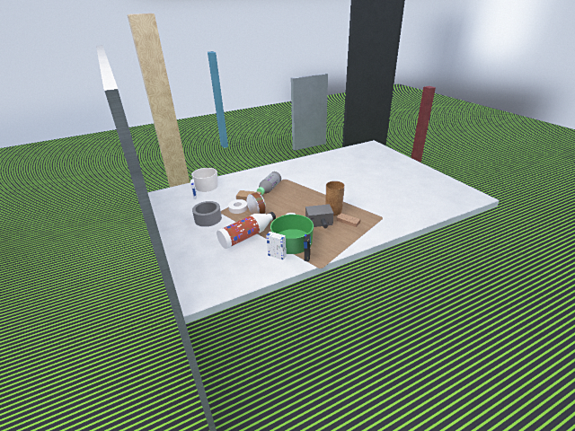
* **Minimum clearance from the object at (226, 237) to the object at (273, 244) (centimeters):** 8.7
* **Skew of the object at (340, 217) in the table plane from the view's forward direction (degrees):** 54
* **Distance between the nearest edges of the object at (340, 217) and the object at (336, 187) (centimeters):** 1.1
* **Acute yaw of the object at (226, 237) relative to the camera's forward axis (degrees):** 51
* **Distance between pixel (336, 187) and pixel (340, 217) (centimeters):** 11.8
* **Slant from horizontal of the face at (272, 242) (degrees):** 90
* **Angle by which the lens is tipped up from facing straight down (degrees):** 57
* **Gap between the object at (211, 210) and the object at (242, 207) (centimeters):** 3.7
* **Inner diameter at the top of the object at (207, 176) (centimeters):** 9.5
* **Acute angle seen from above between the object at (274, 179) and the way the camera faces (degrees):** 26
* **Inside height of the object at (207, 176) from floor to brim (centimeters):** 6.1
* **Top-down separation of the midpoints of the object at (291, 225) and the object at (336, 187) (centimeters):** 23.5
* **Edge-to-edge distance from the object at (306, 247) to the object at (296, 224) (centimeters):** 0.8
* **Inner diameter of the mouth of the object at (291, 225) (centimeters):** 13.0
